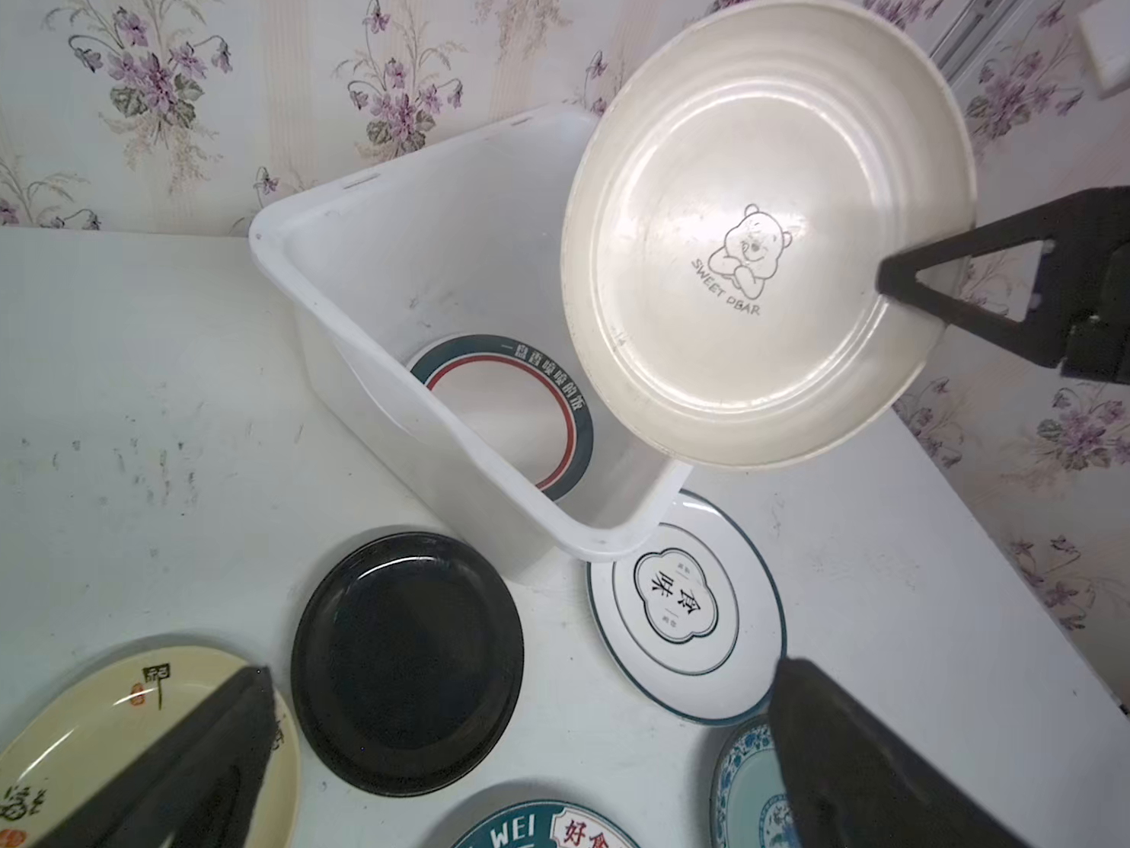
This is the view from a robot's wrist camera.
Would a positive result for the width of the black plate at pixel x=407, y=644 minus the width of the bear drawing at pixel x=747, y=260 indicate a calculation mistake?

no

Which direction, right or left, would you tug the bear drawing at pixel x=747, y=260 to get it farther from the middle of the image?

right

